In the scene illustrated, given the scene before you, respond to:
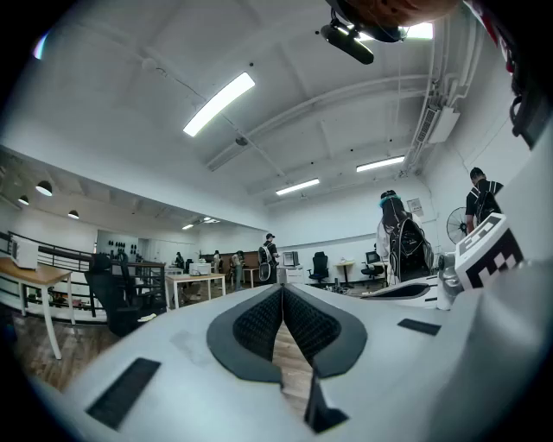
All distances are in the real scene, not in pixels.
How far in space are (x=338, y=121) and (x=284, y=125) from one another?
1.035 m

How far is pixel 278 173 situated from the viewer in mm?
3319

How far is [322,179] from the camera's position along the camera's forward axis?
366.8 cm

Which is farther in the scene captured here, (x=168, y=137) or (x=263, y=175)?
(x=263, y=175)

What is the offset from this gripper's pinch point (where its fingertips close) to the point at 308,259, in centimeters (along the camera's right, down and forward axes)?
(94.6, 123.8, 402.8)

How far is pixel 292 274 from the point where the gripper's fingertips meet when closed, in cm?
231.8

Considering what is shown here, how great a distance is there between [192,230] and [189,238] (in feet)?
1.345

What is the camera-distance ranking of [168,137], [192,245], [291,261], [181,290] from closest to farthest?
[168,137] → [181,290] → [291,261] → [192,245]

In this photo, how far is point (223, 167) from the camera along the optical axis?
9.943 feet

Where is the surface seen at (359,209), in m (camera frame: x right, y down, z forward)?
(2.427, -0.330, 3.550)

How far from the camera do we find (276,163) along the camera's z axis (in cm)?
311.2

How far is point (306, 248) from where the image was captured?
4.236 metres

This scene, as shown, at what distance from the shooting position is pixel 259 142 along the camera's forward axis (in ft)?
7.644

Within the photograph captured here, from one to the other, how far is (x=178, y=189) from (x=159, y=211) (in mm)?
3669

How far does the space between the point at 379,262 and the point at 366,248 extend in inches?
56.85

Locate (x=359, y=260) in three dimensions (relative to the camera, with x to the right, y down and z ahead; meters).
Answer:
(2.362, 1.173, 3.375)

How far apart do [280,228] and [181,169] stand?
3500 millimetres

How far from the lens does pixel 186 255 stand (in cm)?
530.2

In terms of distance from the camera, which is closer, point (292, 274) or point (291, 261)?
point (292, 274)

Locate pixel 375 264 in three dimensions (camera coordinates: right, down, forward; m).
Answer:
(1.788, 0.825, 2.032)

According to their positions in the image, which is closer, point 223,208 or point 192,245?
point 223,208

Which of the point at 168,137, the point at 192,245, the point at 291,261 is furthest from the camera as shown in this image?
the point at 192,245

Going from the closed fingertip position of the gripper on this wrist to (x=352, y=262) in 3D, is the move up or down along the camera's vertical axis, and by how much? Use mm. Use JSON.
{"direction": "down", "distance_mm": 1102}

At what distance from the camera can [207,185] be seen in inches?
109.80

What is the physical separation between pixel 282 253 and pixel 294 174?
246.2cm

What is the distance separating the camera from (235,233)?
5.754 meters

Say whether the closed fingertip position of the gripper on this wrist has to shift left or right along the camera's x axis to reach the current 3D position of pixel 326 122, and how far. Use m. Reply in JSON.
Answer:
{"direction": "right", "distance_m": 0.883}
